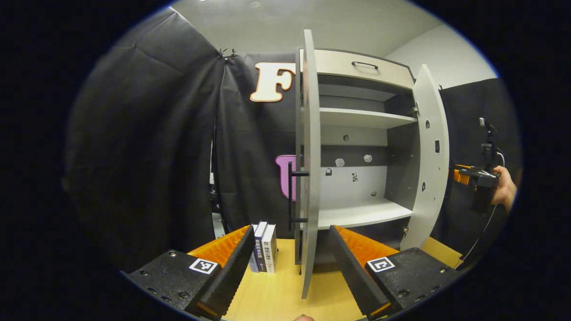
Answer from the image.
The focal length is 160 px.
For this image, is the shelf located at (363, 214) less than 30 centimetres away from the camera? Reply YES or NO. NO.
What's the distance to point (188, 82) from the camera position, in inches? 21.2 inches.
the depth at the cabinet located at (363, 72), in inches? 18.1 inches.
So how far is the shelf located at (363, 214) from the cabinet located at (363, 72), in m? 0.681 metres.
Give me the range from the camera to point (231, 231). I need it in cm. 84.6 centimetres.
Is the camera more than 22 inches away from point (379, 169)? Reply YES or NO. YES.
